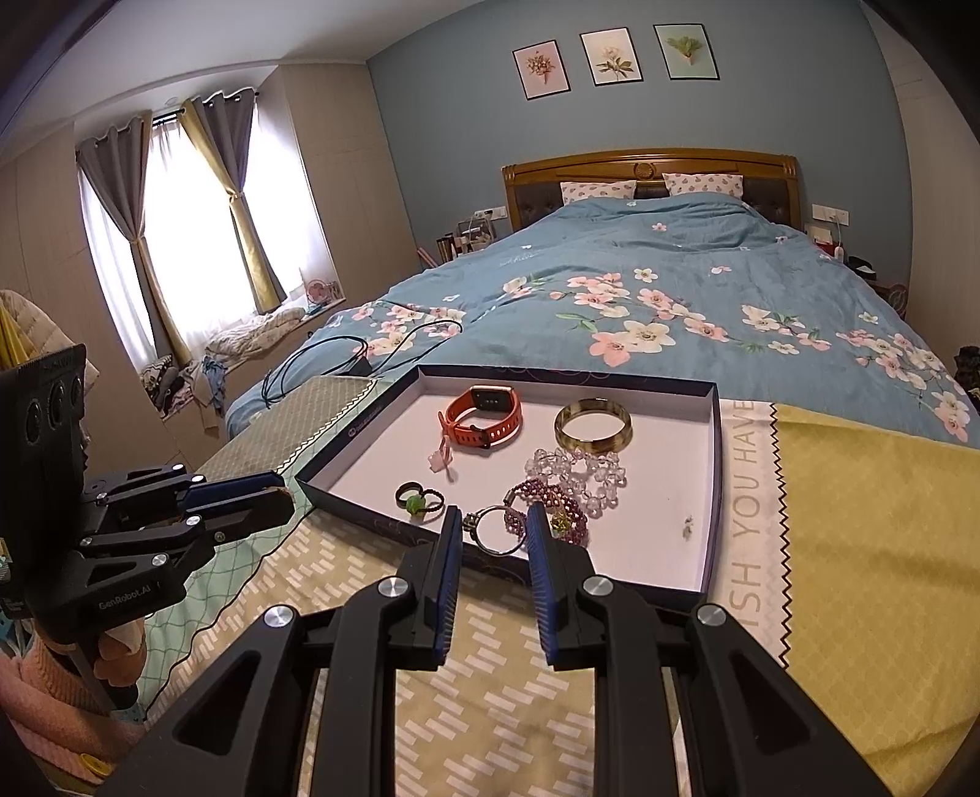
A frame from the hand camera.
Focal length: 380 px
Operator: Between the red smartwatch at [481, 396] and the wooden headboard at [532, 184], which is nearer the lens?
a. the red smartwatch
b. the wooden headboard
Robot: a.
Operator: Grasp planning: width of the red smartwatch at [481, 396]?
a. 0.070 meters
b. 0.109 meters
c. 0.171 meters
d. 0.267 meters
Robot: a.
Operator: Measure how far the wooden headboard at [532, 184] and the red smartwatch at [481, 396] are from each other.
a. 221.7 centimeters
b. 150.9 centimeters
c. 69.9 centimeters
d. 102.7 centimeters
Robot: a.
